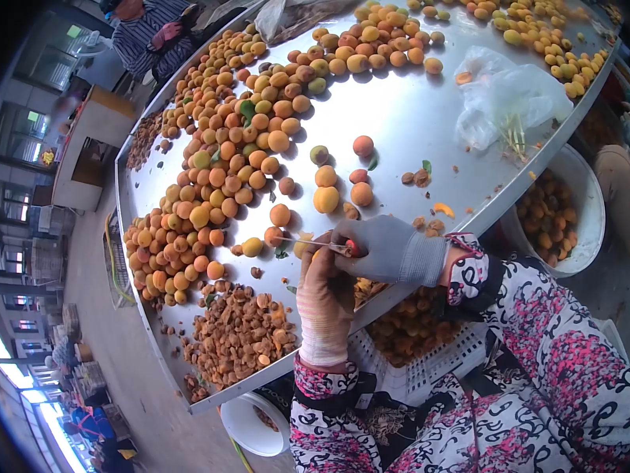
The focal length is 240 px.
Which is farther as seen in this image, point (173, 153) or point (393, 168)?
point (173, 153)

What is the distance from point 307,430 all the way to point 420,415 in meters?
0.244

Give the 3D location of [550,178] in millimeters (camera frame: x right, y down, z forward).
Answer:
(612, -160, 388)

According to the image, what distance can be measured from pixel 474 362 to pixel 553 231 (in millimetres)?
378

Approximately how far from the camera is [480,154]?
334mm

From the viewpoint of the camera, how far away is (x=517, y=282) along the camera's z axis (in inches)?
7.42

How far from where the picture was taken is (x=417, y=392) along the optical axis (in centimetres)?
46.0

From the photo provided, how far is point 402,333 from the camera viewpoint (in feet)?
2.127

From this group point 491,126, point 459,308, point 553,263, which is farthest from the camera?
point 553,263

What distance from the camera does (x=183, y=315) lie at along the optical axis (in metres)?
0.543

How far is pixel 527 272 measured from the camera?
192mm

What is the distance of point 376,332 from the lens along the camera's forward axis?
2.283 feet

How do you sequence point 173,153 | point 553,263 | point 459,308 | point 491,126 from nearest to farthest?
point 459,308 → point 491,126 → point 553,263 → point 173,153

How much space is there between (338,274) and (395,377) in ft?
1.785

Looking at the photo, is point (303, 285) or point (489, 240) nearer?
point (303, 285)

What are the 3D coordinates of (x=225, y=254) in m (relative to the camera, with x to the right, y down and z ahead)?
(-0.199, 0.038, 0.509)

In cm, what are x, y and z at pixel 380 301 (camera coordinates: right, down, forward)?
(9.5, 9.5, 33.6)

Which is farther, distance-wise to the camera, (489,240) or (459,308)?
(489,240)

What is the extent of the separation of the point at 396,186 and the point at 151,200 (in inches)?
29.59

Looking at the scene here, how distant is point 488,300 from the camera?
0.205m

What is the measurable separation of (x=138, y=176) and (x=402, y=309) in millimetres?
1062

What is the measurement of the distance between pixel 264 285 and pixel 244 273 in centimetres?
6.0

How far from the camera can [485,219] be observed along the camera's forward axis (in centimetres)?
27.9
